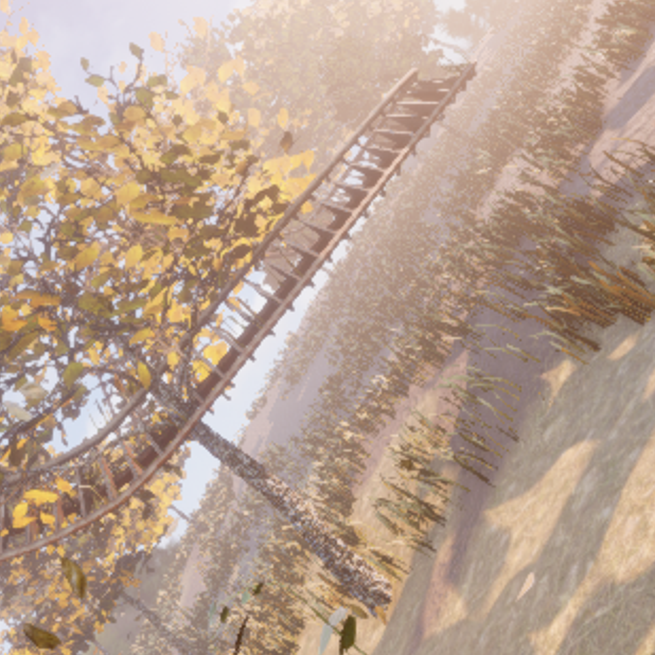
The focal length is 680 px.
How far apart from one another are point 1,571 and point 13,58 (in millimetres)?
26778

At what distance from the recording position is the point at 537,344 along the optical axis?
57.5ft

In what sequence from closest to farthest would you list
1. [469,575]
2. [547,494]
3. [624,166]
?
[547,494]
[469,575]
[624,166]

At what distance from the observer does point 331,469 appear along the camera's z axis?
98.1 feet

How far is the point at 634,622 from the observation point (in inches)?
308

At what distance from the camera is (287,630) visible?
26623 millimetres

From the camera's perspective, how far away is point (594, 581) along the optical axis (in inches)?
364

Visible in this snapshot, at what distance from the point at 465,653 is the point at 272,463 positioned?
3625cm

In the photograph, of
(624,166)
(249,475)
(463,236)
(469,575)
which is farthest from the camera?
(463,236)

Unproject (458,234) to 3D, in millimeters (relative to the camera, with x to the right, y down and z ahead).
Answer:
(5591, -4417, 31784)

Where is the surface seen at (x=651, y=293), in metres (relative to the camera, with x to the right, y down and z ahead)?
(5.41, -0.76, 13.14)

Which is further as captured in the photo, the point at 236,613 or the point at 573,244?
the point at 236,613

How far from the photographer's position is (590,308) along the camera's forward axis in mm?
15368

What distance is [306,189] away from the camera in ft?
71.4

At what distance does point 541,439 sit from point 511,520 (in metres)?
1.85

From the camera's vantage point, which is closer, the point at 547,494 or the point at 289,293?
the point at 547,494

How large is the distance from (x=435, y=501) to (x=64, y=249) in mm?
11148

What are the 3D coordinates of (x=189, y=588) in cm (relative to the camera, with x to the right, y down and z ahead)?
(-1174, 2055, 5848)

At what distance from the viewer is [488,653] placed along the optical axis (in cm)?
1120

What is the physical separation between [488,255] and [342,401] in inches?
691

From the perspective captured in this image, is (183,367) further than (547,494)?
Yes

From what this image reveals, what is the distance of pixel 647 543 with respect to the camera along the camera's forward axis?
8.54m

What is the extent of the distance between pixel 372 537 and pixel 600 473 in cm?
1273
